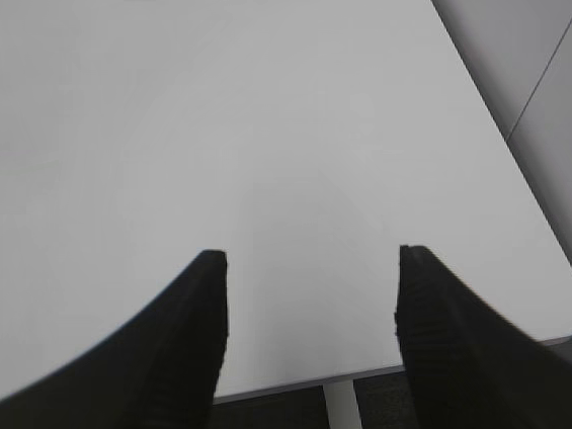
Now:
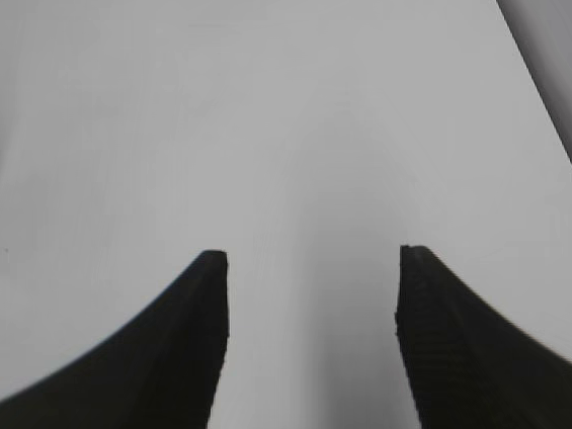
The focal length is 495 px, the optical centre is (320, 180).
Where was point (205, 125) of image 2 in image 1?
[150, 79]
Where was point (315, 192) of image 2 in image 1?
[260, 136]
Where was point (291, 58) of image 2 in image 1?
[235, 20]
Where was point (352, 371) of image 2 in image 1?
[299, 291]
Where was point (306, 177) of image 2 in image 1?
[251, 123]
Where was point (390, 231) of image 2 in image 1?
[333, 168]
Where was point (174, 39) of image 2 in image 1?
[119, 4]
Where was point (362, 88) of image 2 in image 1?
[305, 46]
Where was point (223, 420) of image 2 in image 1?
hidden
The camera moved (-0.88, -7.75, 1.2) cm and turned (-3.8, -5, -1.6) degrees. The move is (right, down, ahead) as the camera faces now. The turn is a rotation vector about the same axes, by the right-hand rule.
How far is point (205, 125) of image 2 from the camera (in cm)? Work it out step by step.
In image 1: (150, 79)
Lens distortion: small
Corrected for the turn = (150, 79) rotated by (3.8, 5, 1.6) degrees = (198, 43)
Parallax in y = 43 - 125 = -82 px
Pixels from centre = 43 - 180 = -137 px
Depth = (focal length · move down - pixels from centre · move ahead) / parallax = (495 · (-7.75) - (-137) · 1.2) / (-82) = (-3836.25 - (-164.4)) / (-82) = -3671.85 / (-82) = 44.8 cm
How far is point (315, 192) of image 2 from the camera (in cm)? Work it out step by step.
In image 1: (260, 136)
Lens distortion: small
Corrected for the turn = (260, 136) rotated by (3.8, 5, 1.6) degrees = (305, 102)
Parallax in y = 102 - 192 = -90 px
Pixels from centre = 102 - 180 = -78 px
Depth = (focal length · move down - pixels from centre · move ahead) / parallax = (495 · (-7.75) - (-78) · 1.2) / (-90) = (-3836.25 - (-93.6)) / (-90) = -3742.65 / (-90) = 41.6 cm
